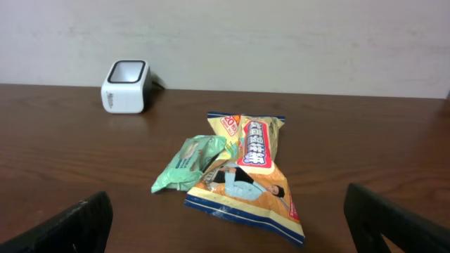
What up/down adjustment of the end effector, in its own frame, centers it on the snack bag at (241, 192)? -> 11.0 centimeters down
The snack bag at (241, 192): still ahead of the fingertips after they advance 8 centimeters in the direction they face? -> yes
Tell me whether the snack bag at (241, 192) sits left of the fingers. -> no
